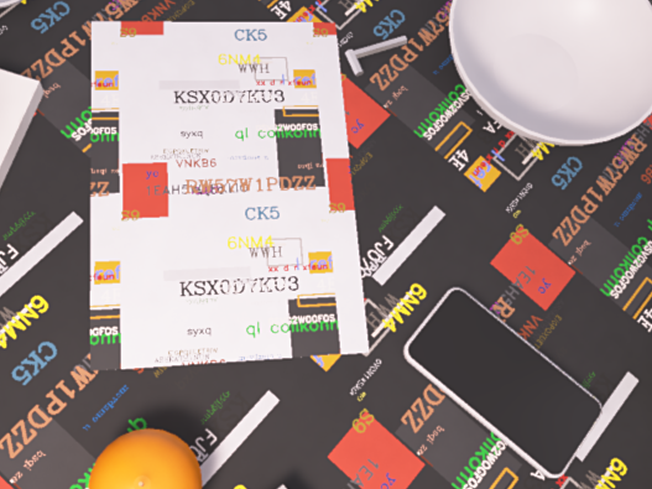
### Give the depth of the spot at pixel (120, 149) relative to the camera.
659 mm

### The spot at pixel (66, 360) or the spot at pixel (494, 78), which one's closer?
the spot at pixel (66, 360)

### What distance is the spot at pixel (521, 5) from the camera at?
737 mm

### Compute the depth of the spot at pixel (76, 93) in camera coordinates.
669 mm

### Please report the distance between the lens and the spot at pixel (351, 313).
642 mm

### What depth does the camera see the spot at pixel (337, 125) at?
691 mm

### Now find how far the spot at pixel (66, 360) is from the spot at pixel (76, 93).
220 mm

